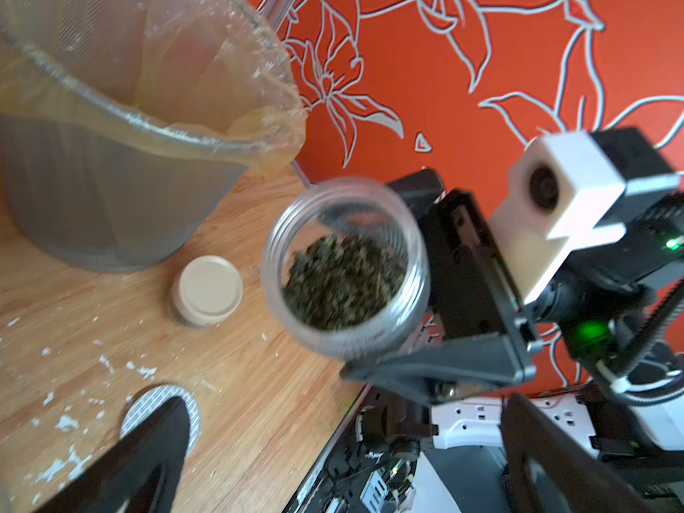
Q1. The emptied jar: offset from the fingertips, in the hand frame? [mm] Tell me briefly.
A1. Shift 13 millimeters right, 31 millimeters up and 79 millimeters forward.

